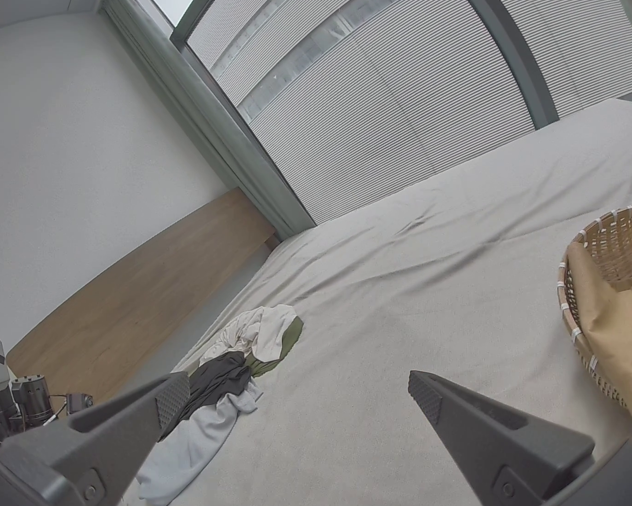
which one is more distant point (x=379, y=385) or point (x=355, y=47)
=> Point (x=355, y=47) is deeper.
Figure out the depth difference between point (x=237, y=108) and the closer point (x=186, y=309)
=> 13.6 inches farther.
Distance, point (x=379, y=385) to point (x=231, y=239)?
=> That's roughly 45.0 inches.
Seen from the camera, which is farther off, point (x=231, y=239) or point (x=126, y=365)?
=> Farther: point (x=231, y=239)
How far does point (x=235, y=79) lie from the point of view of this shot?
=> Roughly 47.5 inches.
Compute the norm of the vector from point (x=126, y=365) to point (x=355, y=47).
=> Around 67.2 inches.
